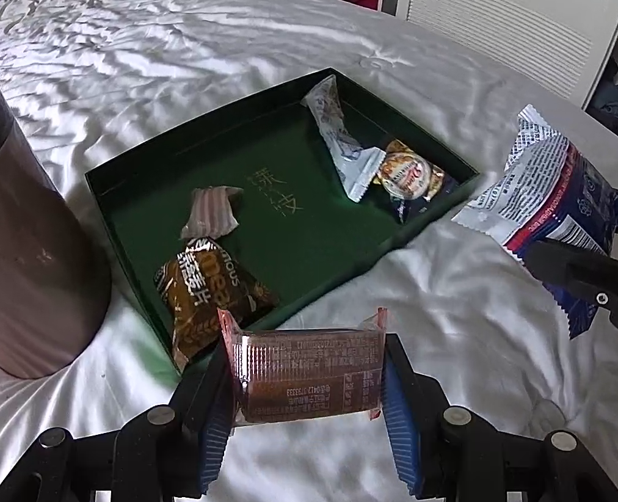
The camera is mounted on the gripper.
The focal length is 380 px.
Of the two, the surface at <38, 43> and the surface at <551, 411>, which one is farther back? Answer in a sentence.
In this photo, of the surface at <38, 43> and the surface at <551, 411>, the more distant one is the surface at <38, 43>.
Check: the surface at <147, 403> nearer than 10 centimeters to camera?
No.
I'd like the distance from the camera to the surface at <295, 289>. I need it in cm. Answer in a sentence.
The range from the camera to the surface at <295, 289> is 27.7 centimeters.
